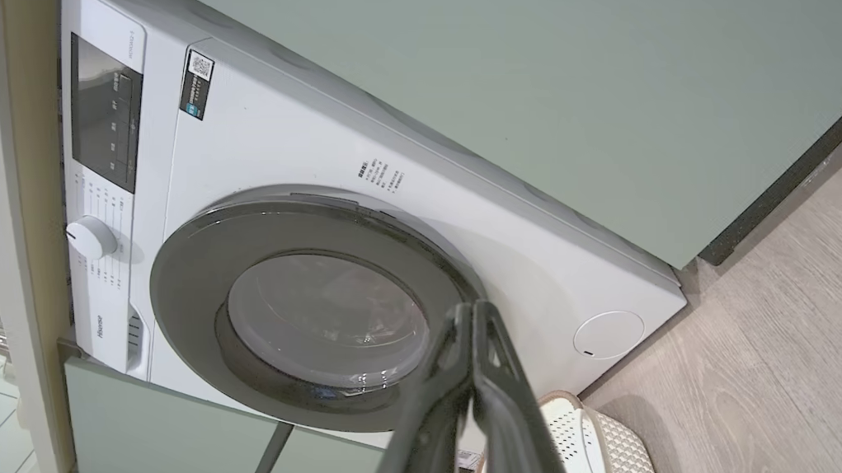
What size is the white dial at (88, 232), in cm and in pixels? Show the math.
Actual span ~ 5.7 cm
Edges: (80, 217), (102, 257)
Span in pixels = sqrt((102 - 80)**2 + (257 - 217)**2) = 46 px
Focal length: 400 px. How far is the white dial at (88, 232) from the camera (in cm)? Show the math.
Depth = focal length * actual span / span in pixels = 400 * 5.7 / 46 = 49.6 cm
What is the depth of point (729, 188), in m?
0.49
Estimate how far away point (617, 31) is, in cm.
38.8
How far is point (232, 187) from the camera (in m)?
0.47
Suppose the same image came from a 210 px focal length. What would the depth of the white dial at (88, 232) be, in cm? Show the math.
Depth = focal length * actual span / span in pixels = 210 * 5.7 / 46 = 26.0 cm
